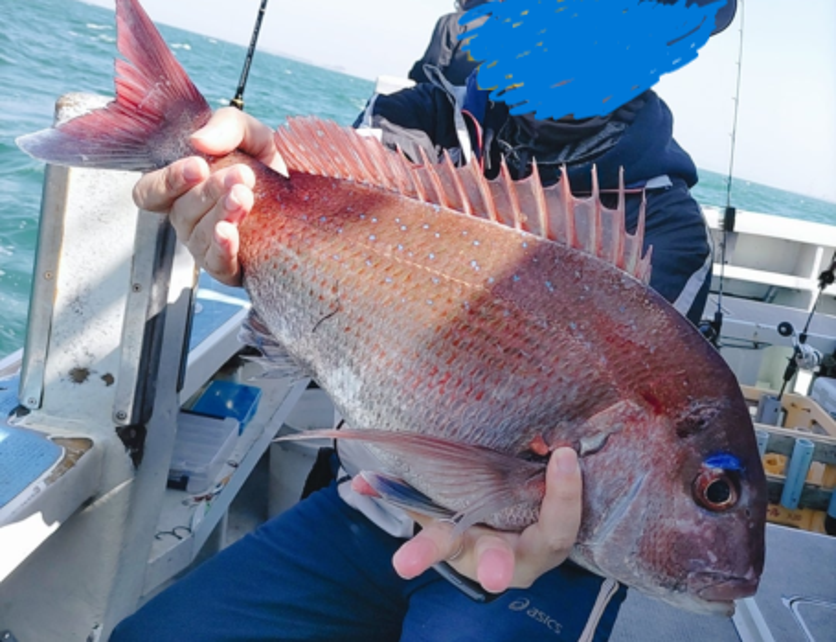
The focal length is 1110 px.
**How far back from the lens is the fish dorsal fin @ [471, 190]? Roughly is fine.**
Depth: 33in.

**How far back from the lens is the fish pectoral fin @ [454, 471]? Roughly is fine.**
Depth: 30in.

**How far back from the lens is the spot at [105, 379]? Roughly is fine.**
Depth: 40in.

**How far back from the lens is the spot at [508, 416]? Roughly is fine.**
Depth: 31in.

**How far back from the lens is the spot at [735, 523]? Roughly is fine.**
Depth: 30in.

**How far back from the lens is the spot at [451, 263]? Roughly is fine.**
Depth: 32in.

